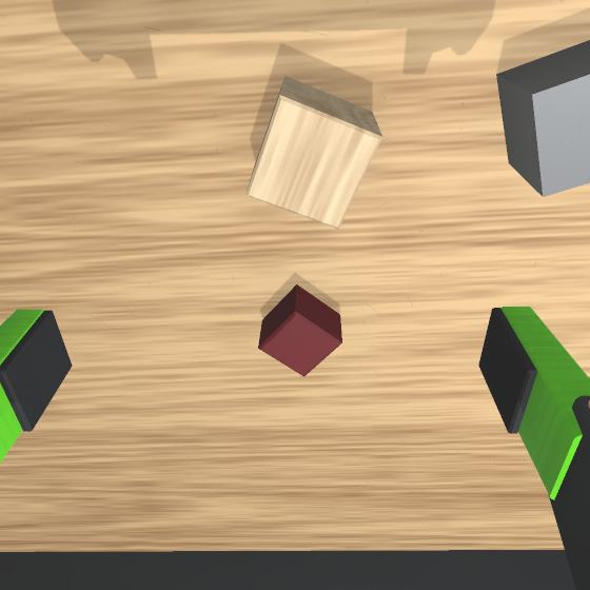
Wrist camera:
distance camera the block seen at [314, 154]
Roughly 0.193m.
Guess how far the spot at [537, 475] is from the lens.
Estimated at 0.365m.
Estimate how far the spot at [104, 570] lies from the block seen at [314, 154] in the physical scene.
My estimate is 0.592m.
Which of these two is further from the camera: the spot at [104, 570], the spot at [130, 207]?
I'd go with the spot at [104, 570].
